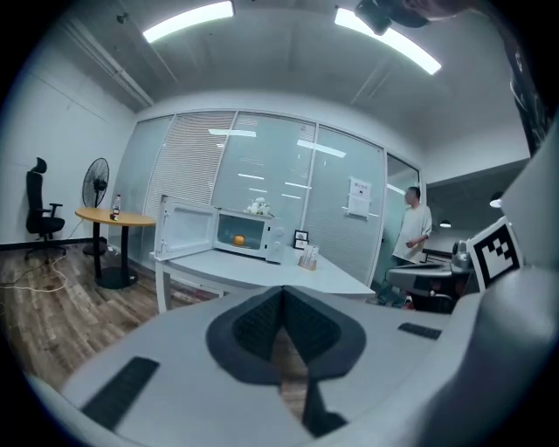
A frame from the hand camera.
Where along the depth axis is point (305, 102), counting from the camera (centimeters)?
~147.4 cm
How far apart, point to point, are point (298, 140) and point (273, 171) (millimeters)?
~516 mm
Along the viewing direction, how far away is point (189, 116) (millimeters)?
~1387 mm
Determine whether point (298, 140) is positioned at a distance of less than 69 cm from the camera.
No
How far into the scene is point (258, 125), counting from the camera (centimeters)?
~144.2 cm
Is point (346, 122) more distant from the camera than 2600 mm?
No
